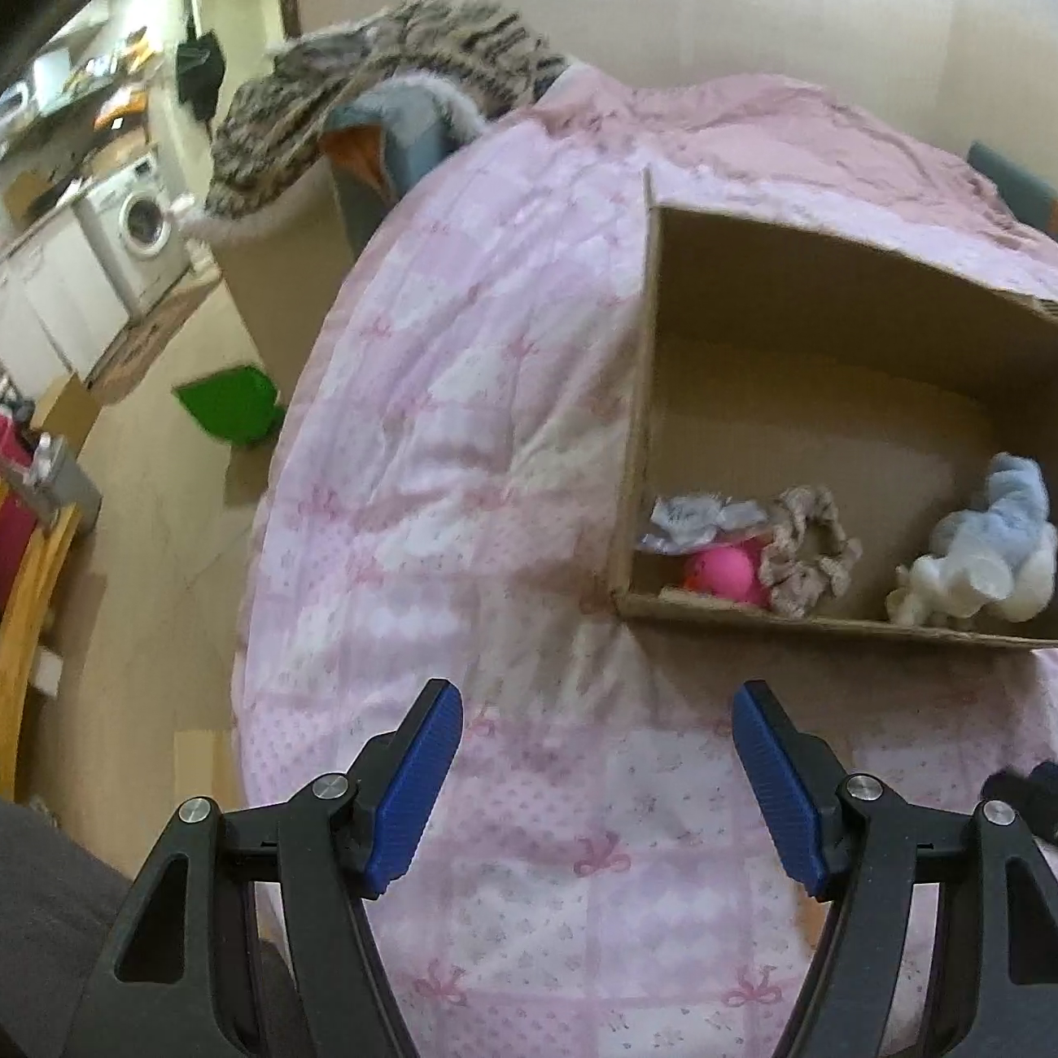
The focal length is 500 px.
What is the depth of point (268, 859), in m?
0.063
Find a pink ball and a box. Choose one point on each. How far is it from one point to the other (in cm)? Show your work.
Pink ball: pixel (722, 570), depth ≈ 22.2 cm
Box: pixel (798, 358), depth ≈ 28.4 cm
Offset across the image ≈ 15.0 cm
Depth offset = 28.4 − 22.2 = 6.2 cm
Distance = √(offset across the image² + depth offset²) = √(15.0² + 6.2²) = 16.2 cm
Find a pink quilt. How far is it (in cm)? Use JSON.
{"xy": [595, 894], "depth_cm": 17.6}
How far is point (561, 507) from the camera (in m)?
0.271
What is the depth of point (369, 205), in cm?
37.8
